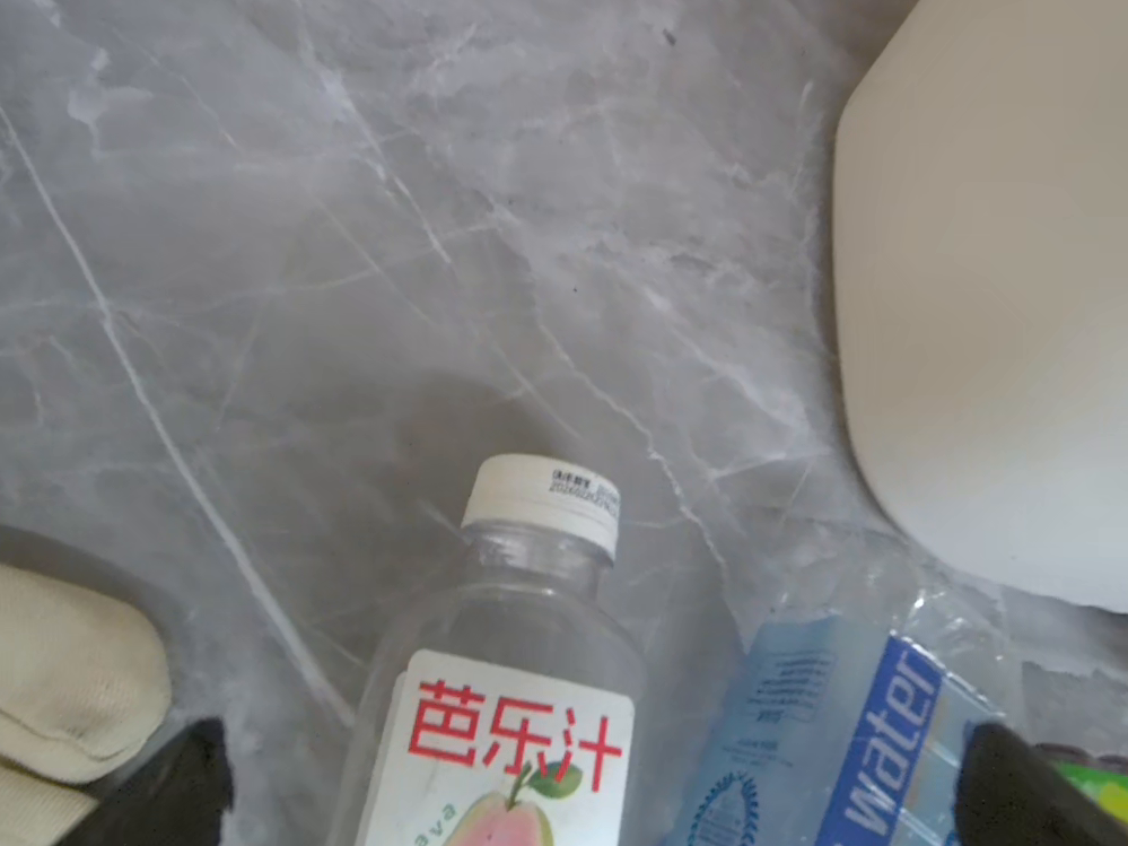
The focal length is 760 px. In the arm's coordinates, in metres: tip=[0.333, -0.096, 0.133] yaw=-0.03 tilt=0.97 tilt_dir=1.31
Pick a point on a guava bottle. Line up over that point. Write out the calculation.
Guava bottle: pixel (483, 801)
Spot straight below the gripper: (481, 764)
Error right in the picture ≈ 0.001 m
Error up in the picture ≈ -0.006 m
Picture right, in the arm's axes = (cos(yaw), sin(yaw)) = (cos(-0.03), sin(-0.03)) = (1.000, -0.030)
Picture up, in the arm's axes = (-sin(yaw), cos(yaw)) = (0.030, 1.000)
Move = error right × picture right + error up × picture up = 0.001 × (1.000, -0.030) + (-0.006) × (0.030, 1.000) = (0.001, -0.006) m
Goal = tip + move = (0.333, -0.096) + (0.001, -0.006) = (0.334, -0.102) m
Length of the move = √(0.001² + (-0.006)²) = 0.006 m
Lined up before the move (within 0.02 m)? 0.006 < 0.02, so yes
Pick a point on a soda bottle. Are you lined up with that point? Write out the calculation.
Soda bottle: pixel (836, 823)
Spot straight below the gripper: (481, 764)
Error right in the picture ≈ 0.074 m
Error up in the picture ≈ -0.011 m
Picture right, in the arm's axes = (cos(yaw), sin(yaw)) = (cos(-0.03), sin(-0.03)) = (1.000, -0.030)
Picture up, in the arm's axes = (-sin(yaw), cos(yaw)) = (0.030, 1.000)
Move = error right × picture right + error up × picture up = 0.074 × (1.000, -0.030) + (-0.011) × (0.030, 1.000) = (0.074, -0.013) m
Goal = tip + move = (0.333, -0.096) + (0.074, -0.013) = (0.407, -0.109) m
Length of the move = √(0.074² + (-0.013)²) = 0.075 m
Lined up (within 0.02 m)? 0.075 ≥ 0.02, so no
